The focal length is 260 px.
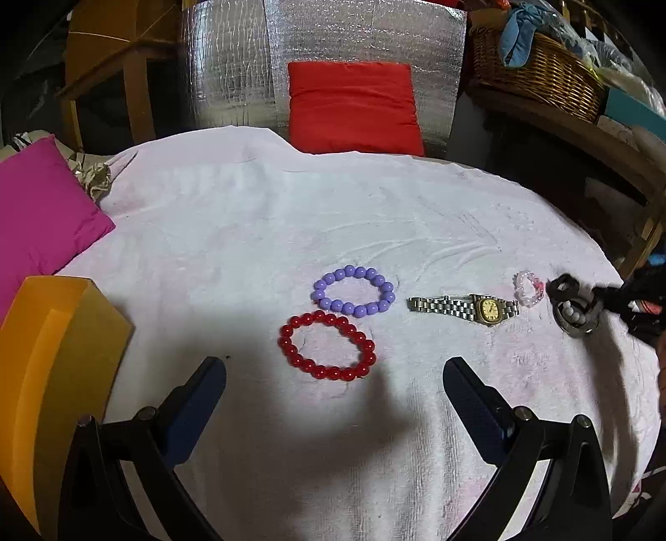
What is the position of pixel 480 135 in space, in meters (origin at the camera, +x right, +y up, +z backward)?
(0.607, 0.616, -0.783)

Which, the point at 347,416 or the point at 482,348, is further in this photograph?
the point at 482,348

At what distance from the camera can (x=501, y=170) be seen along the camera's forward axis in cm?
83.7

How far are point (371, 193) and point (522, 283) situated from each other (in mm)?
236

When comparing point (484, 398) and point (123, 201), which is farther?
point (123, 201)

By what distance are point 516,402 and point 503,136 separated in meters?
1.108

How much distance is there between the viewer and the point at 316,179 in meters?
0.383

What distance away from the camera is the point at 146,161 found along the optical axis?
0.394 m

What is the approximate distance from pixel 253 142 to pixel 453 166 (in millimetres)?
439

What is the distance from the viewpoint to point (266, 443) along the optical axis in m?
0.127

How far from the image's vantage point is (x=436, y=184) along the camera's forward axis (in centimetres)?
39.5

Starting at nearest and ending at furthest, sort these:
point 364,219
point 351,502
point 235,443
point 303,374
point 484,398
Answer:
1. point 484,398
2. point 351,502
3. point 235,443
4. point 303,374
5. point 364,219

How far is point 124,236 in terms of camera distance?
0.284 m

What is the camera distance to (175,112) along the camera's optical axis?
2.054 ft

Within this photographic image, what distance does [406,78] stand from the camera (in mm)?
613

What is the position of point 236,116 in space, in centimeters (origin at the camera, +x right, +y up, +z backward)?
(-34.7, 61.7, -72.9)

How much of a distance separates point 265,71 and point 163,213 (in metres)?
0.676

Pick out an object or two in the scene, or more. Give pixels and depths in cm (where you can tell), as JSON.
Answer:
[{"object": "metal wristwatch", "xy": [466, 308], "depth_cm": 19.5}, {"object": "orange box", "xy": [62, 353]}, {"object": "purple bead bracelet", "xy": [354, 291]}, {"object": "small pink bracelet", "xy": [528, 288]}, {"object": "red bead bracelet", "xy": [326, 346]}, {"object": "white towel", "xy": [249, 216], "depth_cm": 29.9}]
